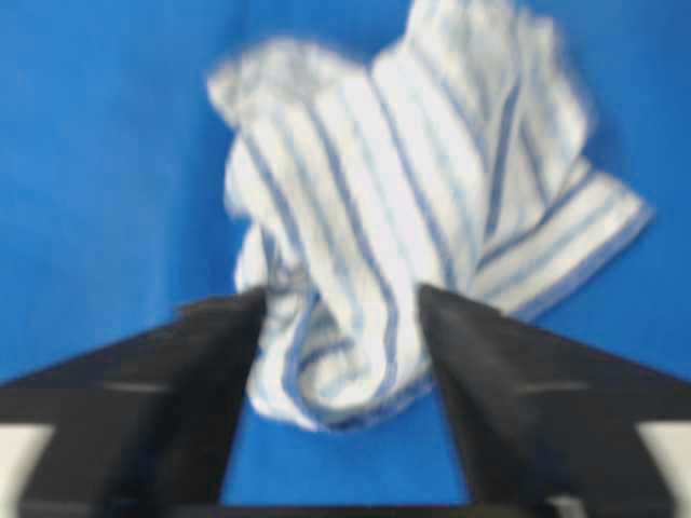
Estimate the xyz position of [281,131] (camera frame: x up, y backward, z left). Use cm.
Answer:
(5.8, -29.5, 2.5)

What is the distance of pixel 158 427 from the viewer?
9.1 centimetres

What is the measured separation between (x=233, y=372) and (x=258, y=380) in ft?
0.458

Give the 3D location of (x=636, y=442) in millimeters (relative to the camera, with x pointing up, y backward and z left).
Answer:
(-19, -77, -33)

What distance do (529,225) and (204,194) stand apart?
0.474 feet

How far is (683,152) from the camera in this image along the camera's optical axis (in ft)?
1.015

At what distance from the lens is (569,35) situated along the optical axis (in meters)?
0.343

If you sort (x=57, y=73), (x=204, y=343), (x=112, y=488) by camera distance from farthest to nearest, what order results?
(x=57, y=73), (x=204, y=343), (x=112, y=488)

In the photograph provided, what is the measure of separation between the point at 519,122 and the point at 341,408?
0.146 metres

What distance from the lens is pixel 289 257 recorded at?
0.287 meters

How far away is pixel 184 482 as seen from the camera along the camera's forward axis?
0.381ft

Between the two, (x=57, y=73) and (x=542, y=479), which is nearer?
(x=542, y=479)

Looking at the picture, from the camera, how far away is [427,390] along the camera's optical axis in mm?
270

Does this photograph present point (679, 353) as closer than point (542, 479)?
No

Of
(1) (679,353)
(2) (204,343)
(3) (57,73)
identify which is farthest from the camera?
(3) (57,73)

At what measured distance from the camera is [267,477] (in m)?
0.264

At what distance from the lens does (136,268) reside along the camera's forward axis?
0.306 meters

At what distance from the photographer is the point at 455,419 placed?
0.129 m

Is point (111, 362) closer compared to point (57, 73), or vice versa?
point (111, 362)

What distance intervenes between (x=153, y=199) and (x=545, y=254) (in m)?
0.175

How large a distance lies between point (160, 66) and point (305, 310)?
6.38 inches

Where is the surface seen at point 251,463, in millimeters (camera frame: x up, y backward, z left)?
(-74, -267, 34)

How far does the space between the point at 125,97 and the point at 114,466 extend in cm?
30.6
